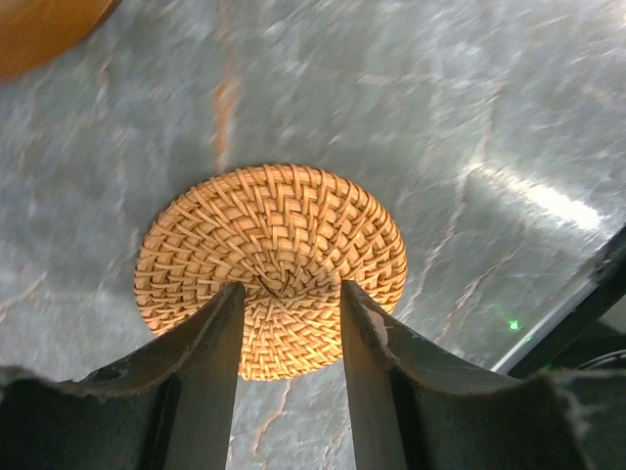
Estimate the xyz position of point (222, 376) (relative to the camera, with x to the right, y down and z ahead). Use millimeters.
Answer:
(-22, 34, 102)

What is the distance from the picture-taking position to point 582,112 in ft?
0.464

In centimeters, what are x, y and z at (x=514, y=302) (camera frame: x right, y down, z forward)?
(8.9, 3.0, 19.0)

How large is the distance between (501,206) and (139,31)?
0.432 feet

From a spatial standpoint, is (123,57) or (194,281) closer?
(123,57)

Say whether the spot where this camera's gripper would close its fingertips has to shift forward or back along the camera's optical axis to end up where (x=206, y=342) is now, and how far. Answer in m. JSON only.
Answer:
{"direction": "back", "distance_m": 0.060}

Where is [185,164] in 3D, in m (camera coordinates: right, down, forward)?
(-0.039, -0.021, 0.127)

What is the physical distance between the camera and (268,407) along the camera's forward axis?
0.203 meters

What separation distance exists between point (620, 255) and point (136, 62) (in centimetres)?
20.1

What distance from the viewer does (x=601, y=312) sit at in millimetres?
193

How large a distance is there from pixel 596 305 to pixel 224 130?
182mm

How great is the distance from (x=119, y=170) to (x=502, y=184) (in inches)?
5.04

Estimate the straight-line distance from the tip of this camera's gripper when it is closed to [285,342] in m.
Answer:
0.025

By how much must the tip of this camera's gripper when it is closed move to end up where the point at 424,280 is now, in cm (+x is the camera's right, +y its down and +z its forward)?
(5.3, -0.1, 2.4)

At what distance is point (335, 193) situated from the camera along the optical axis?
137mm

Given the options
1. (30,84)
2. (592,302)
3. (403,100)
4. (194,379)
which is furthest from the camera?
(592,302)

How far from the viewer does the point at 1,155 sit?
115 millimetres

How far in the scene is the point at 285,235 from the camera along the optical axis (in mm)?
139

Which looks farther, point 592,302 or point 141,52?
point 592,302

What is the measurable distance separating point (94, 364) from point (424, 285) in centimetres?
13.7

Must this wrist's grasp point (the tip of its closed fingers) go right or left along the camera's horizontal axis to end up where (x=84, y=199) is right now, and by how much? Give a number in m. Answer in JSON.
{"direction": "left", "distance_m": 0.062}

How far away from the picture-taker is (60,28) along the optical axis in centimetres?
9.2

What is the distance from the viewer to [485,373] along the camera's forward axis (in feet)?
0.243

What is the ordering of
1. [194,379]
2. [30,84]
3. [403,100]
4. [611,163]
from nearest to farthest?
[194,379], [30,84], [403,100], [611,163]

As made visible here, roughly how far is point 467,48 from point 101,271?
0.136 m

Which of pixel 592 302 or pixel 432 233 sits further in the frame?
pixel 592 302

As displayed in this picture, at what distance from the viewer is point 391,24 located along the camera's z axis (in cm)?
11.5
